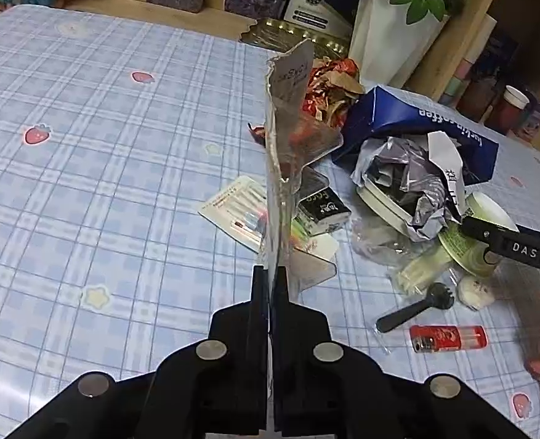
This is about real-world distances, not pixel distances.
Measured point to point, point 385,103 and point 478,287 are 19.6 centimeters apart.
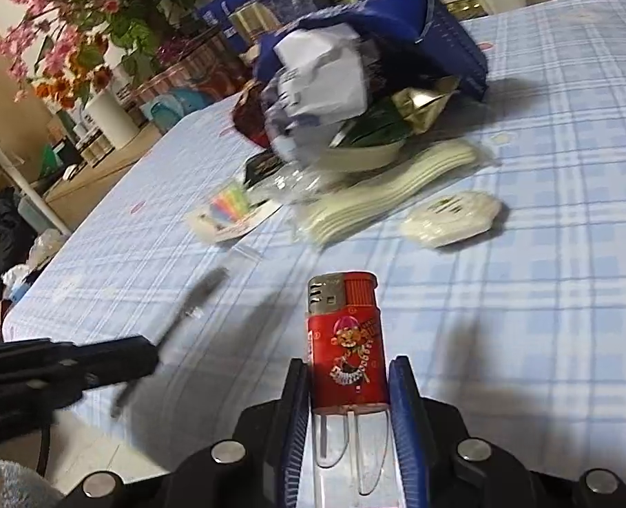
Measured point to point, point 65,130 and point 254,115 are 175.5 centimeters apart.
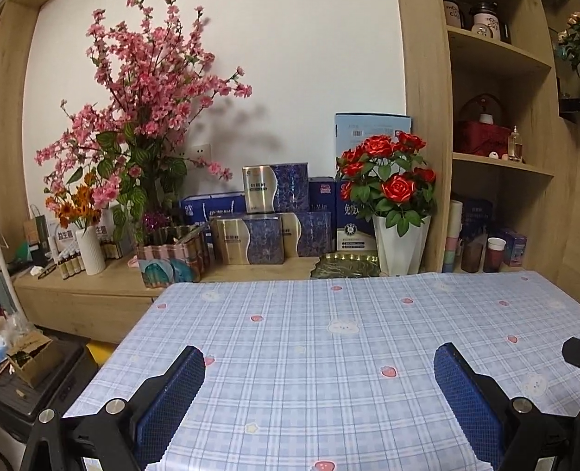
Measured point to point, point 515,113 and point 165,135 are 130.2 centimeters apart.
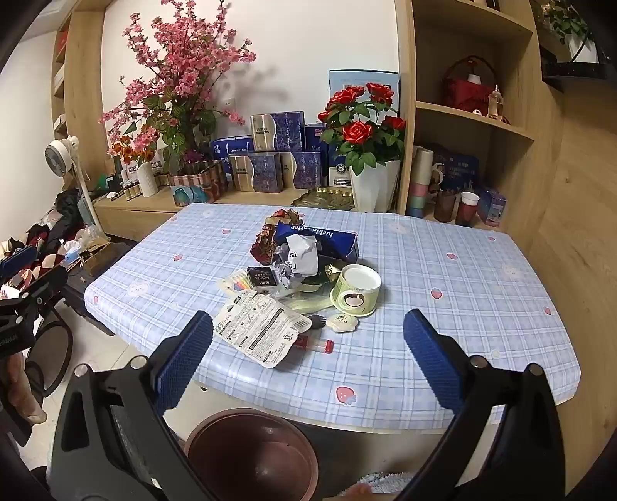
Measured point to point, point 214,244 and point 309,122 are 69.1 centimeters apart.
